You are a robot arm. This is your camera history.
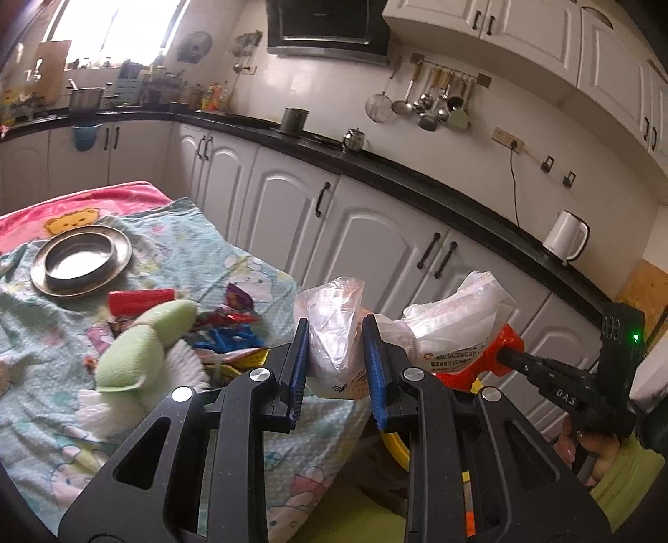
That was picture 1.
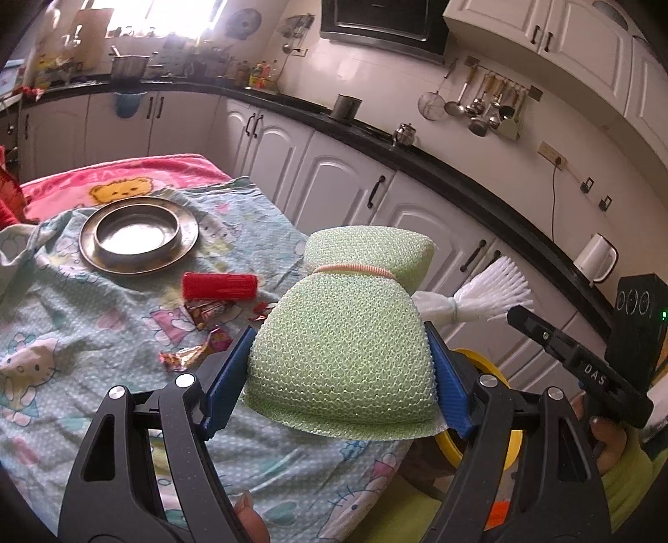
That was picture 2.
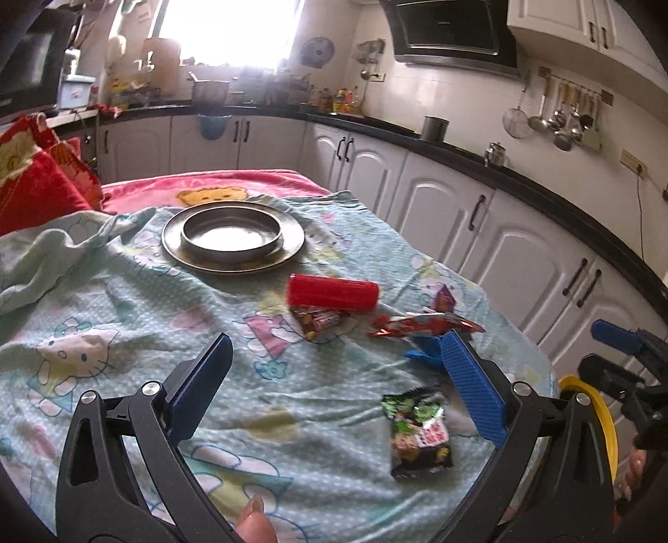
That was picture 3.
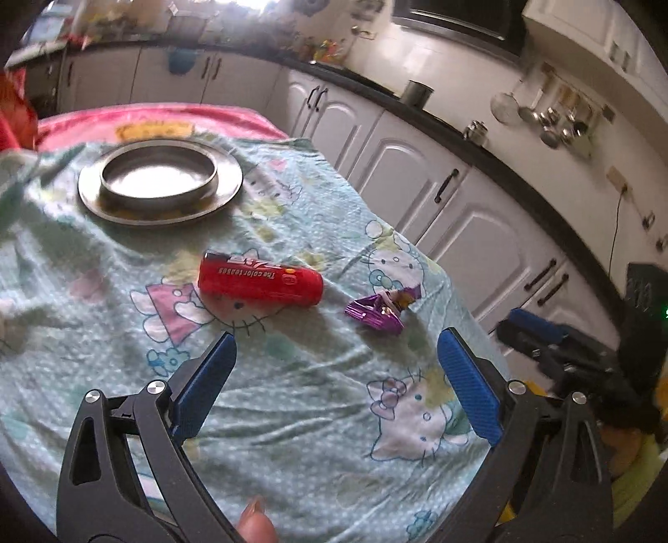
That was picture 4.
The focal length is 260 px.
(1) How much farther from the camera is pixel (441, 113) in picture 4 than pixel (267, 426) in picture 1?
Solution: 107.0 centimeters.
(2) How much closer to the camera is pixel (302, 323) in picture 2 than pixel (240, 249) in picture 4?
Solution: 11.4 centimeters.
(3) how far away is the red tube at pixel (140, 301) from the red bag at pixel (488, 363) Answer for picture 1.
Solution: ~38.6 centimeters.
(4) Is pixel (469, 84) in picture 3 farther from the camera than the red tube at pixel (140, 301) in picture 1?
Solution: Yep.
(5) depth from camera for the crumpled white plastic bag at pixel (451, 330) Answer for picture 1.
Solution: ~13.9 centimeters.
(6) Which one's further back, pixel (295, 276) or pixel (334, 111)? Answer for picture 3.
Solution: Pixel (334, 111).
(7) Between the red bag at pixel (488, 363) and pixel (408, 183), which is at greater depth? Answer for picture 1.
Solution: Pixel (408, 183).
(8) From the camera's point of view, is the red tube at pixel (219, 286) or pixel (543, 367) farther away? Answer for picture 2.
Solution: Pixel (543, 367).
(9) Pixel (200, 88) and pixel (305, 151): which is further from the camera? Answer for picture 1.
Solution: Pixel (200, 88).
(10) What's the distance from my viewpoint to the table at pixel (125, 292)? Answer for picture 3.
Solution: ~19.7 centimeters.
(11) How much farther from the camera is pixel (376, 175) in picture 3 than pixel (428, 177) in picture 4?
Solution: 33.2 centimeters.
